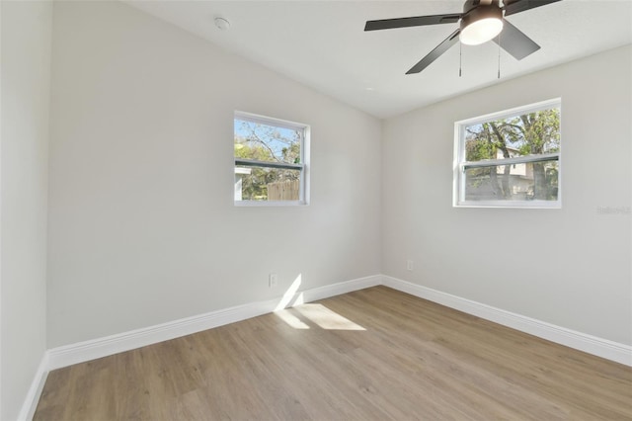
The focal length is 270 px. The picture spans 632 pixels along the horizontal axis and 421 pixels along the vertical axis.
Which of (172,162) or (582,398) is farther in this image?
(172,162)

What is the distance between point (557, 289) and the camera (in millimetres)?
2352

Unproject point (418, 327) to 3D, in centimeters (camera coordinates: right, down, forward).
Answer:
(100, 114, 262)

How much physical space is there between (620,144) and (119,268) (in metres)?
4.05

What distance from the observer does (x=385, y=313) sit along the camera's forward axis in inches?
116

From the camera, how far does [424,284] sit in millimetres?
3418

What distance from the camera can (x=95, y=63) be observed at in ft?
6.79

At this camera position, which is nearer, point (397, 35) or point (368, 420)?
point (368, 420)

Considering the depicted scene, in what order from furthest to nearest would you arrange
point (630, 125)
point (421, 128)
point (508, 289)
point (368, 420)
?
point (421, 128)
point (508, 289)
point (630, 125)
point (368, 420)

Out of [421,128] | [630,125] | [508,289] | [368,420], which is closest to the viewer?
[368,420]

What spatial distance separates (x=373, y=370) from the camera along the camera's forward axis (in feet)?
6.39

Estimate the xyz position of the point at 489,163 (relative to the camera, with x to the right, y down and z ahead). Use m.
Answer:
(1.87, -0.50, 2.88)

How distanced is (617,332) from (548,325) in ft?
1.38

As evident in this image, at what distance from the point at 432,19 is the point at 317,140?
1.92 metres

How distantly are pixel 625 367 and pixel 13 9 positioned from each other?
4.42 meters

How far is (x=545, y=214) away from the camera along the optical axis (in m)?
2.41

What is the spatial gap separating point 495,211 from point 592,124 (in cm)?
100

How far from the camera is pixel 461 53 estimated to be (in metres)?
2.25

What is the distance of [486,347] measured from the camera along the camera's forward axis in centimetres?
226

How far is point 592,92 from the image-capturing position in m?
2.17

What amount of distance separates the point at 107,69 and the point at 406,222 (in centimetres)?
350

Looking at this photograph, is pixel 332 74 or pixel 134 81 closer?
pixel 134 81

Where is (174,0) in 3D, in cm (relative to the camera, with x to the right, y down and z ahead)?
(-111, -165, 210)
